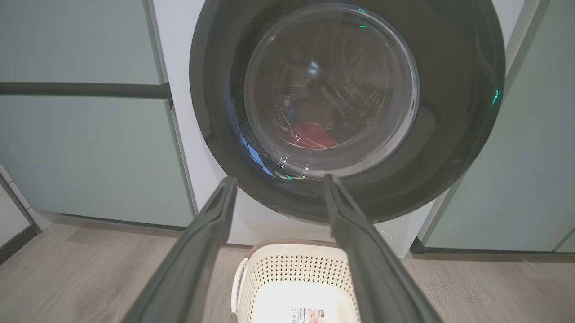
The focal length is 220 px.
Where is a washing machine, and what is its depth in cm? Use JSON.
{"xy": [344, 89], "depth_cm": 42.1}
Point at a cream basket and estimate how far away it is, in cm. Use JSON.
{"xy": [292, 288], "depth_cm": 57.7}
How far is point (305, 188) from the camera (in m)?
0.490
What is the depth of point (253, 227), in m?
0.618
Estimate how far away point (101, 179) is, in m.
0.581
